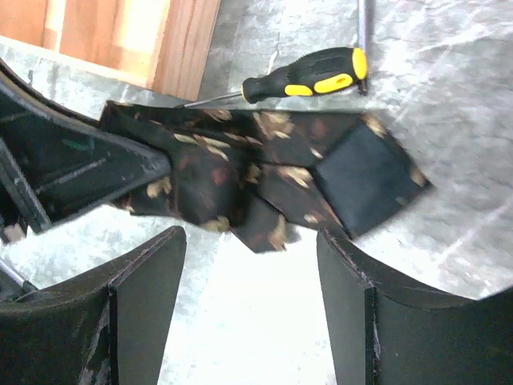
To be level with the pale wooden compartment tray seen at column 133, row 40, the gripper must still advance 215 mm.
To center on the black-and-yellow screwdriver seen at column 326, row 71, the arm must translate right.
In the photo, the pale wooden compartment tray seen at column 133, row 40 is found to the left of the gripper.
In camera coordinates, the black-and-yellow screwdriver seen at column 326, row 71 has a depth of 201 mm.
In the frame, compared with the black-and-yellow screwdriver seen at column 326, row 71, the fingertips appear lower.
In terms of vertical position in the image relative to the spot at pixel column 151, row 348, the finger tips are further up.
